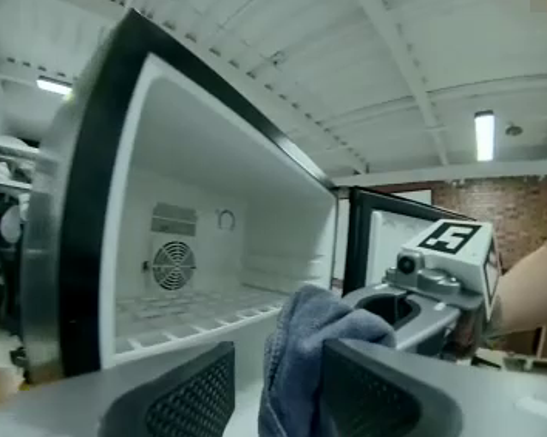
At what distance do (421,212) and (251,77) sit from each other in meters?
2.544

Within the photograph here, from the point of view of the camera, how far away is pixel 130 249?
306mm

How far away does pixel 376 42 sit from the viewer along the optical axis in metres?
1.666

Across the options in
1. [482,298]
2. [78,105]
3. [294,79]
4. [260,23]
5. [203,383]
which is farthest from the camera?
[294,79]

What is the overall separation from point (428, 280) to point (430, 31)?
226.0cm

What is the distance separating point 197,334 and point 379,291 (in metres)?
0.181

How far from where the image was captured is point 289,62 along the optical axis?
2113mm

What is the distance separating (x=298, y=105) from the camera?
2.843 meters

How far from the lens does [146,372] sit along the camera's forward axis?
0.063 meters

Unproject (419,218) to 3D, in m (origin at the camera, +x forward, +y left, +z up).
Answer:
(0.459, -0.316, 0.001)

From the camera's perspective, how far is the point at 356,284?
0.392m

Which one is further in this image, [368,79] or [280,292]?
[368,79]

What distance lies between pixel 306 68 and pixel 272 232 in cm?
234.0

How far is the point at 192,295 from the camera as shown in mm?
364

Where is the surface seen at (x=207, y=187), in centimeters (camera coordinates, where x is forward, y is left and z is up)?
(41.1, 11.8, 5.6)

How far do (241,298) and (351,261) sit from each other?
0.663ft

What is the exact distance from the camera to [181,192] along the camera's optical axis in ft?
1.262

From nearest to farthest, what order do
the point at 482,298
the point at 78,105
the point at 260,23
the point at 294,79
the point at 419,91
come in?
the point at 78,105 < the point at 482,298 < the point at 260,23 < the point at 419,91 < the point at 294,79

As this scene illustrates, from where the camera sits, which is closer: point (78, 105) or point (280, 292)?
point (78, 105)

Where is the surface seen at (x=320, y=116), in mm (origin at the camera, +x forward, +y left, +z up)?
(3019, -643, 1398)

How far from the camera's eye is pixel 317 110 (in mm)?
2893

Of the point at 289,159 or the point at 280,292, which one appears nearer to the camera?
the point at 289,159

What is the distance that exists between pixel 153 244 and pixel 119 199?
25.4 centimetres
